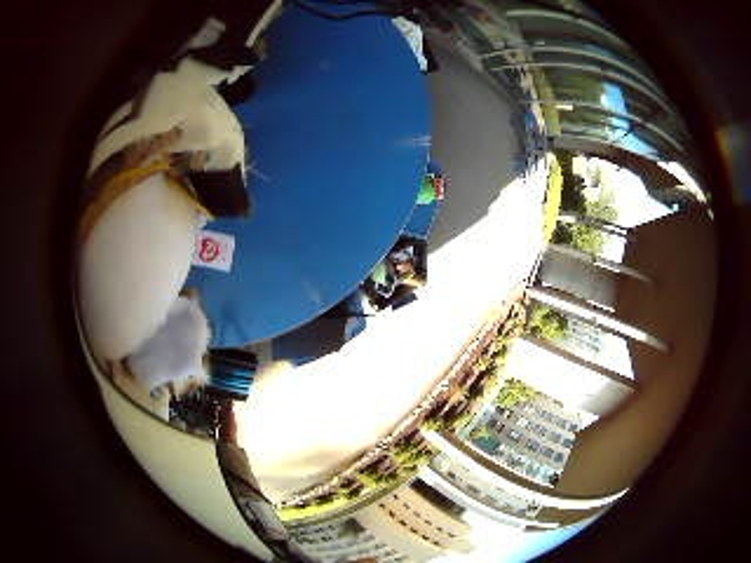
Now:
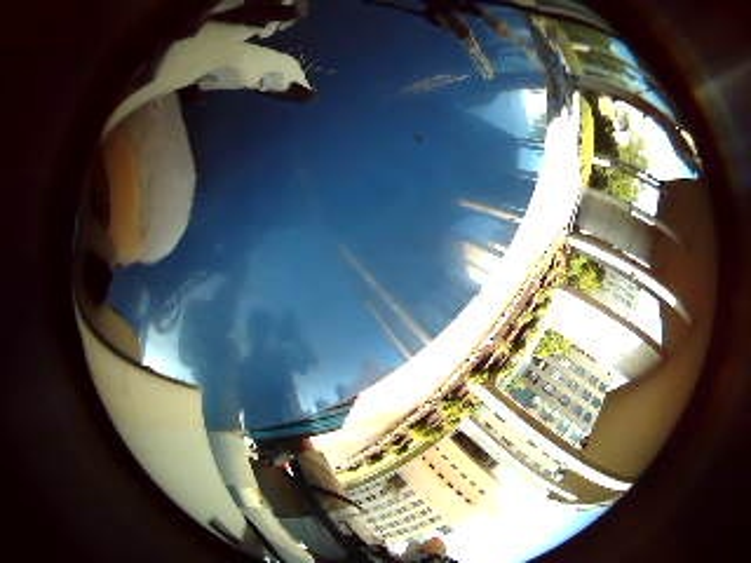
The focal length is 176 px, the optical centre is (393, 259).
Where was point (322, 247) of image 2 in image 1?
[244, 244]
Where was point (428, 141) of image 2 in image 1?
[289, 210]
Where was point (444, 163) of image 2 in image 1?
[298, 218]
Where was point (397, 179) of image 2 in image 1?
[274, 224]
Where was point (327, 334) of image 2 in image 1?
[240, 283]
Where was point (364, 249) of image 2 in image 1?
[259, 249]
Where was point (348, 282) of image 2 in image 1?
[251, 260]
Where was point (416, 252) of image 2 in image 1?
[284, 256]
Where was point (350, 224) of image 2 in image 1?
[255, 238]
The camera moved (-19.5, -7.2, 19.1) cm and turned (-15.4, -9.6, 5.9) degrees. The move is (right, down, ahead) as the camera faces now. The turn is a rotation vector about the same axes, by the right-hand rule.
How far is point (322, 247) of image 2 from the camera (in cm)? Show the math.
Match in image 1: (244, 244)
Lens distortion: too large to triangulate
Depth ≈ 11.0 cm
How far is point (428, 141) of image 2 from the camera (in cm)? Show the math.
Match in image 1: (289, 210)
Lens distortion: too large to triangulate
Depth ≈ 11.8 cm
